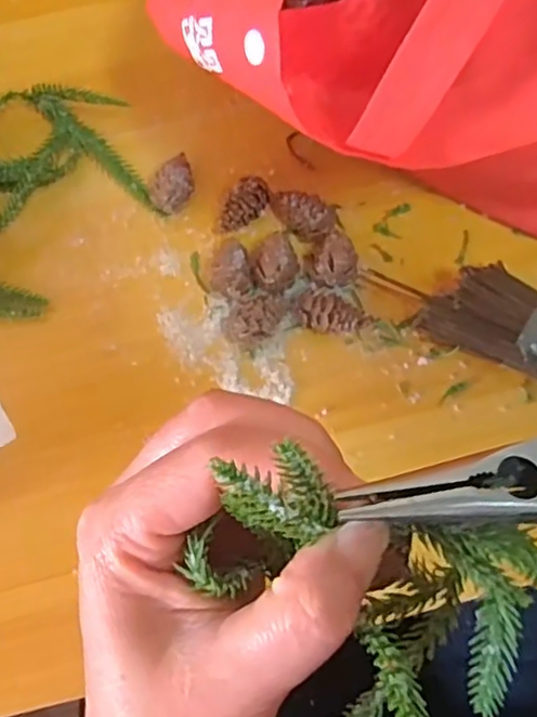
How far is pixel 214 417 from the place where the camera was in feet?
0.573

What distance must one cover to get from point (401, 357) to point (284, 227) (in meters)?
0.097

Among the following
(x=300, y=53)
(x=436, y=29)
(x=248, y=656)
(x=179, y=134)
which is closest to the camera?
(x=248, y=656)

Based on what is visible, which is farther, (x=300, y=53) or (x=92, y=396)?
(x=92, y=396)

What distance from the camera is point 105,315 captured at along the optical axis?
0.373 metres

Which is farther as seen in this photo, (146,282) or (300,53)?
(146,282)

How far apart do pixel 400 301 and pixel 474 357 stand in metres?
0.049

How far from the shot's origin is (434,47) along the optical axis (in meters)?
0.248

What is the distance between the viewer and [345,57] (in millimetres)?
285

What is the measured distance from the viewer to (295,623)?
14.9 centimetres

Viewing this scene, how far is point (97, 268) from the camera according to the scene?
38.0 cm

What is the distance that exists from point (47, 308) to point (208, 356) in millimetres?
94

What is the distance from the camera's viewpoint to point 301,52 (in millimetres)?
284

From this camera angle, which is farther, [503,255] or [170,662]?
[503,255]

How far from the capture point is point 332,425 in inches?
14.24

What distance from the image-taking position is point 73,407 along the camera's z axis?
0.358 metres

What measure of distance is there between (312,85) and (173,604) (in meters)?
0.232

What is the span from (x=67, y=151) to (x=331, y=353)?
0.626 feet

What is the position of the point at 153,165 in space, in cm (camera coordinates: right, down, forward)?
(-6.7, -11.2, 39.4)

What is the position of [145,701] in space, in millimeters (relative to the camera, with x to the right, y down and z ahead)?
(-30, 82, 162)

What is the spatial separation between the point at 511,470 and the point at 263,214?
25.3cm

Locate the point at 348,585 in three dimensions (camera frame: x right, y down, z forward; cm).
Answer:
(1.7, 5.1, 15.5)

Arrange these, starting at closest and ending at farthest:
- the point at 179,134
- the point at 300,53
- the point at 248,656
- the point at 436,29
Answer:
the point at 248,656
the point at 436,29
the point at 300,53
the point at 179,134
